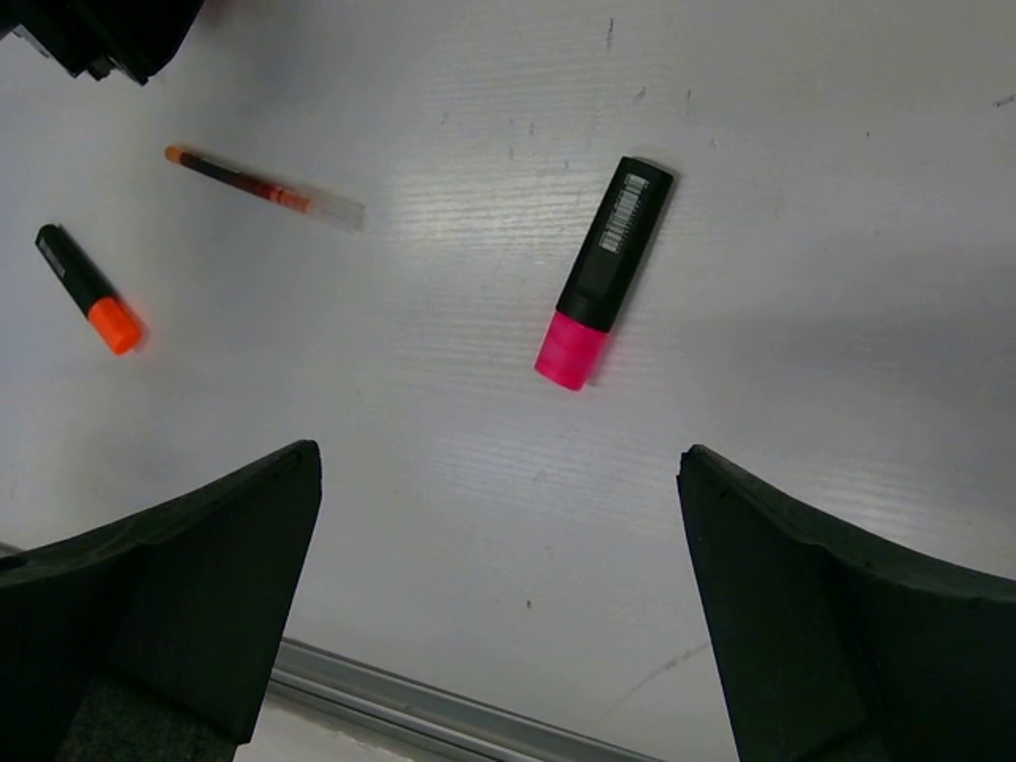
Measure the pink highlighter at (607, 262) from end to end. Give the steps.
Physical size ≈ 10.5 cm
Edges: (555, 383), (650, 165)
Apparent size = √((650 − 555)² + (383 − 165)²) = 238 px
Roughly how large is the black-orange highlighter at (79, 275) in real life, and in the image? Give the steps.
Physical size ≈ 10.6 cm
Edges: (45, 228), (133, 348)
Apparent size = √((133 − 45)² + (348 − 228)²) = 149 px
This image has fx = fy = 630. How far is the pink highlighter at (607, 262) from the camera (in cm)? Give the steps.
Distance from the camera = focal length × physical size / apparent size = 630 × 10.5 / 238 = 27.8 cm
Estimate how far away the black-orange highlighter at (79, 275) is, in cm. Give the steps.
Distance from the camera = focal length × physical size / apparent size = 630 × 10.6 / 149 = 44.8 cm
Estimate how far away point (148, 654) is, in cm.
8.2
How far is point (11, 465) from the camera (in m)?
0.555
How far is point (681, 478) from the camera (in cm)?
15.0
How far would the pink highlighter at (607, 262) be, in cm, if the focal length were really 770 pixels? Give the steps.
Distance from the camera = focal length × physical size / apparent size = 770 × 10.5 / 238 = 34.0 cm
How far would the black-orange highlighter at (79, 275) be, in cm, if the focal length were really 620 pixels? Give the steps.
Distance from the camera = focal length × physical size / apparent size = 620 × 10.6 / 149 = 44.1 cm
